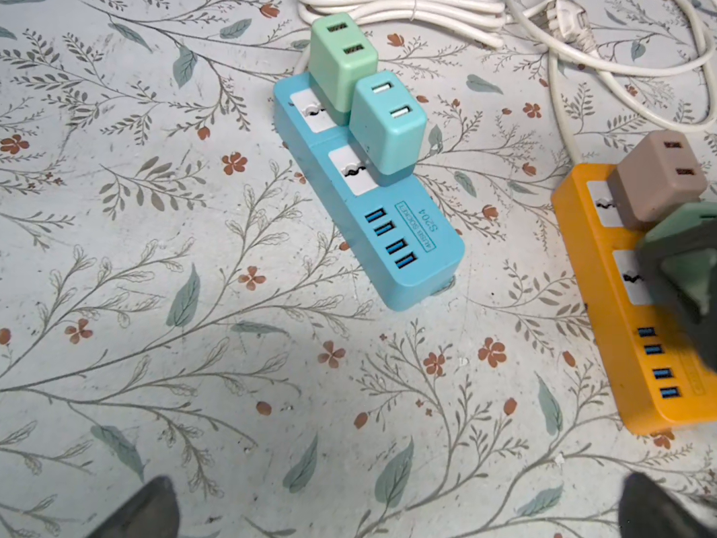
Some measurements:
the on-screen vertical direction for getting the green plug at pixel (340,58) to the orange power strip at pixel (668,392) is down
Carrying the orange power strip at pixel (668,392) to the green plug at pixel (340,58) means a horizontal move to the left in the frame.
